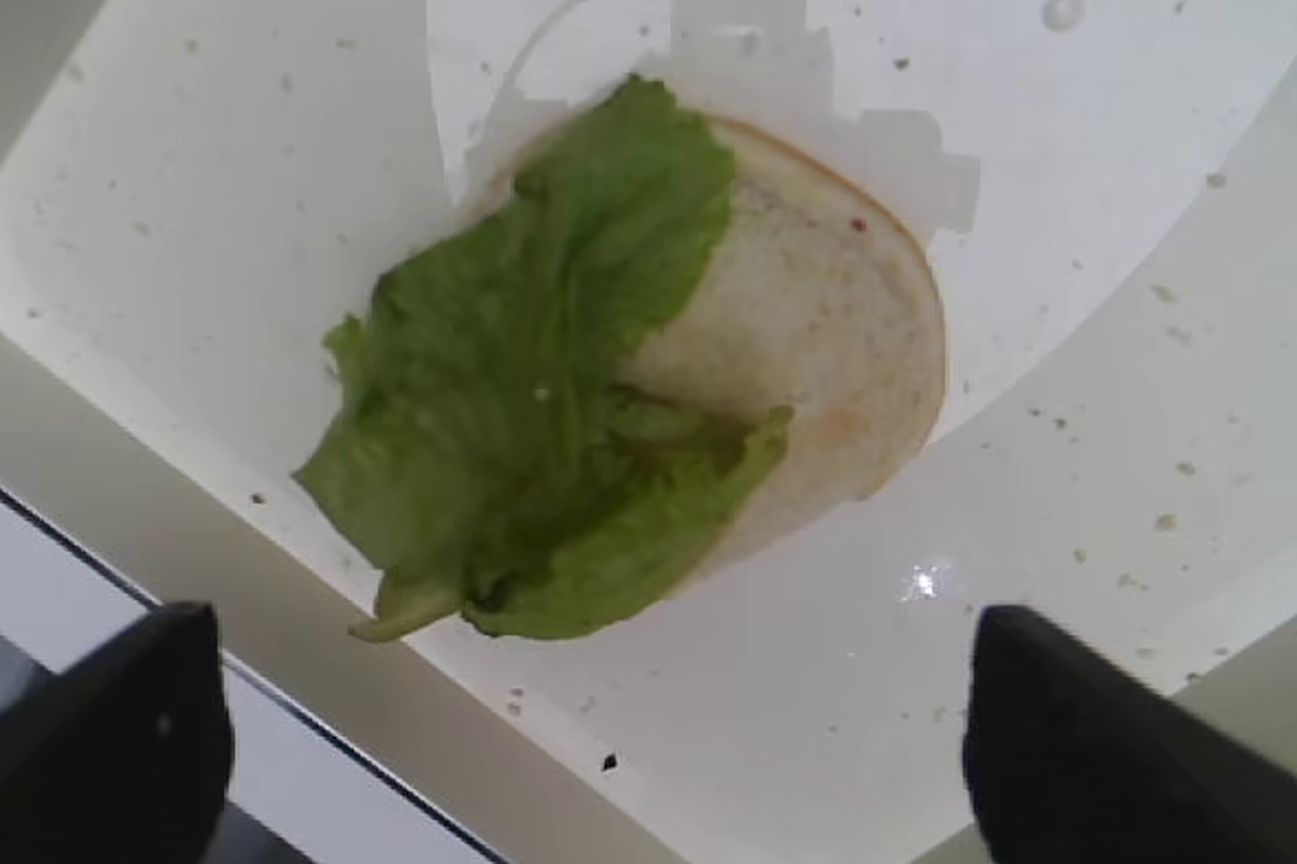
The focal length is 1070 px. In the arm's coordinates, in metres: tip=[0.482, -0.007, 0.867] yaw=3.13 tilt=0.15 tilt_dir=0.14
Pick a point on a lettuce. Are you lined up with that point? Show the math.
Lettuce: pixel (530, 427)
Going straight down, the gripper lands at: (651, 452)
Offset right in the picture: about -0.018 m
Offset up in the picture: about 0.006 m
Picture right, in the arm's axes = (cos(yaw), sin(yaw)) = (cos(3.13), sin(3.13)) = (-1.000, 0.012)
Picture up, in the arm's axes = (-sin(yaw), cos(yaw)) = (-0.012, -1.000)
Move = offset right * picture right + offset up * picture up = -0.018 * (-1.000, 0.012) + 0.006 * (-0.012, -1.000) = (0.018, -0.006) m
Target = tip + move = (0.482, -0.007) + (0.018, -0.006) = (0.500, -0.013) m
Distance to move = sqrt(0.018^2 + (-0.006)^2) = 0.019 m
Lined up (within 0.02 m)? 0.019 < 0.02, so yes
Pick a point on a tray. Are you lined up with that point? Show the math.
Tray: pixel (154, 524)
Going straight down, the gripper lands at: (651, 452)
Offset right in the picture: about -0.098 m
Offset up in the picture: about -0.030 m
Picture right, in the arm's axes = (cos(yaw), sin(yaw)) = (cos(3.13), sin(3.13)) = (-1.000, 0.012)
Picture up, in the arm's axes = (-sin(yaw), cos(yaw)) = (-0.012, -1.000)
Move = offset right * picture right + offset up * picture up = -0.098 * (-1.000, 0.012) + (-0.030) * (-0.012, -1.000) = (0.098, 0.029) m
Target = tip + move = (0.482, -0.007) + (0.098, 0.029) = (0.580, 0.022) m
Distance to move = sqrt(0.098^2 + 0.029^2) = 0.102 m
Lined up (within 0.02 m)? 0.102 >= 0.02, so no
